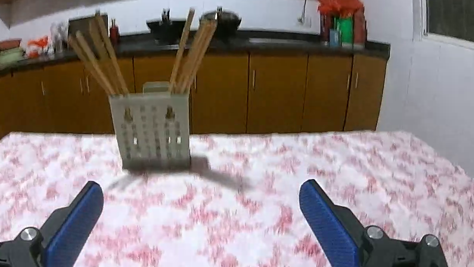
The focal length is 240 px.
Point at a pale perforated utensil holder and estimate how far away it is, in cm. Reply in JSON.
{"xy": [152, 126], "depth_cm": 39.9}
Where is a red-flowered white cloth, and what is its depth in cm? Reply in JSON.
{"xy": [206, 264], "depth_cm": 23.9}
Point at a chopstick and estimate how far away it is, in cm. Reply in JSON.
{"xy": [103, 28], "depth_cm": 32.0}
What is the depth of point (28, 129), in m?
1.73
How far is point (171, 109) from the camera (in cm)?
39.0
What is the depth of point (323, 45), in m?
1.65
